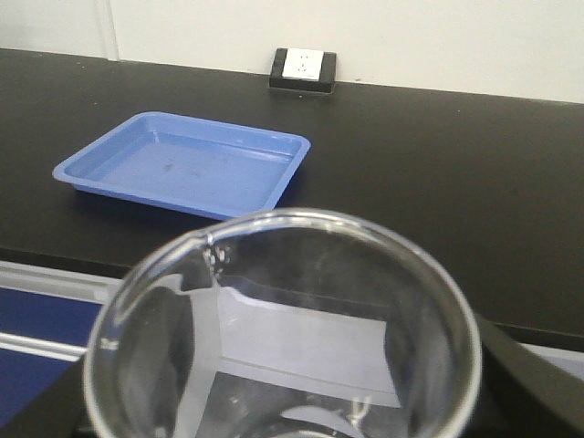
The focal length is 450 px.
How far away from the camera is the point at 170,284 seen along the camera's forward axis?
10.9cm

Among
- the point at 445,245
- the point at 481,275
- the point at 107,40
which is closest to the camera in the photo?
the point at 481,275

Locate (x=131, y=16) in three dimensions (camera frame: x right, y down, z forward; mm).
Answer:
(-397, -470, 1131)

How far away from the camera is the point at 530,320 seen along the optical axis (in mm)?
492

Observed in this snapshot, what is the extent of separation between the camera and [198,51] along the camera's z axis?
114.8cm

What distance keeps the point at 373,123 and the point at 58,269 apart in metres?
0.62

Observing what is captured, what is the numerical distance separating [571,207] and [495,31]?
50.6cm

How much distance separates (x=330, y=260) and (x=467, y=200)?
2.036 ft

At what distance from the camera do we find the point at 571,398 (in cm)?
7.4

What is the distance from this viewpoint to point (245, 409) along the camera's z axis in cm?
11.7

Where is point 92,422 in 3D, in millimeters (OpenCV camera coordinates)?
(-33, 36, 75)

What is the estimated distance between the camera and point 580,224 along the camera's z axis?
641 mm

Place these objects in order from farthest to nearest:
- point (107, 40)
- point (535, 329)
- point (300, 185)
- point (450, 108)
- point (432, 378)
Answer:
point (107, 40)
point (450, 108)
point (300, 185)
point (535, 329)
point (432, 378)

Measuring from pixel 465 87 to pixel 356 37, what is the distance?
28.5 centimetres

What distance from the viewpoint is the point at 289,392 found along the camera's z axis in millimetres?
120

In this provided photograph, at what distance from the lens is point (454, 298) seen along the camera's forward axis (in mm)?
98

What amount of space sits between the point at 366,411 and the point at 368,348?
0.050 feet

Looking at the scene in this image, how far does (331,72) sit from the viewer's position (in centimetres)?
105.9

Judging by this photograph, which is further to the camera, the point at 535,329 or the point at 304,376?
the point at 535,329

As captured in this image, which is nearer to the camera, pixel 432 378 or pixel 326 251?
pixel 432 378

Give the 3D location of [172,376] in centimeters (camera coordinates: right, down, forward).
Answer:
(-2.8, 4.0, 10.6)

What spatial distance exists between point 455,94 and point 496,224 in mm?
522

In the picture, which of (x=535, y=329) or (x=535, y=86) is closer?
(x=535, y=329)
